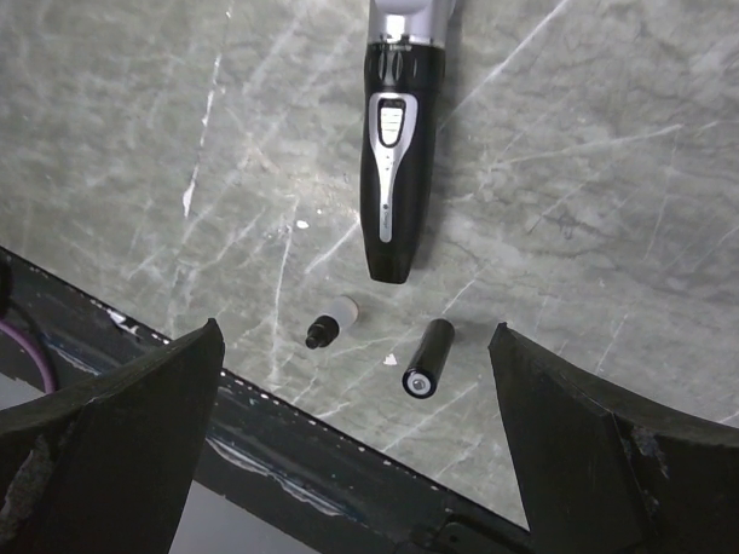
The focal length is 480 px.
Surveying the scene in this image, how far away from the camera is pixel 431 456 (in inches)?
13.04

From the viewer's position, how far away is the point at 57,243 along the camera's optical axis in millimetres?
381

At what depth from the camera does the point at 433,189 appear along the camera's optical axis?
0.909 feet

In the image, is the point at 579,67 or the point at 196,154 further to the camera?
the point at 196,154

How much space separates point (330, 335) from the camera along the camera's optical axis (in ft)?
0.918

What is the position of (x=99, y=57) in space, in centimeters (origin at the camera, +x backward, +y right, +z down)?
(-31.9, -18.2, -14.8)

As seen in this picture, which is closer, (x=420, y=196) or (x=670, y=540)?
(x=670, y=540)

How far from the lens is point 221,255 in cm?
33.6

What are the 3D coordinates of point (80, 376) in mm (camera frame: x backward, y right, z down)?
(-410, -251, 87)

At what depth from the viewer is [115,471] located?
3.50 inches

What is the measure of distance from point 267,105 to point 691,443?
285 millimetres

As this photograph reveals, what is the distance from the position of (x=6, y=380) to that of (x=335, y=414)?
0.334 meters

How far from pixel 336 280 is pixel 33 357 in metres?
0.299

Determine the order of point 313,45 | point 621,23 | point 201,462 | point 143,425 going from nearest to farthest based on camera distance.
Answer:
1. point 143,425
2. point 621,23
3. point 313,45
4. point 201,462

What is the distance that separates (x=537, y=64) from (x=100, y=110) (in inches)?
11.36

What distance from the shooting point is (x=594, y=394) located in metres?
0.090

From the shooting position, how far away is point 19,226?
0.389 metres

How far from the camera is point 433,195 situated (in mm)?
278

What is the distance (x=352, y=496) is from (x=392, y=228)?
22.2cm

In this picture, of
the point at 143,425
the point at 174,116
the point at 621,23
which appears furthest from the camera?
the point at 174,116

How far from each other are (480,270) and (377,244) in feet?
0.218

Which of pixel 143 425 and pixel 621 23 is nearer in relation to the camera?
pixel 143 425

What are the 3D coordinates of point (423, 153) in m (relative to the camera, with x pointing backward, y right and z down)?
(-0.241, 0.028, -0.063)
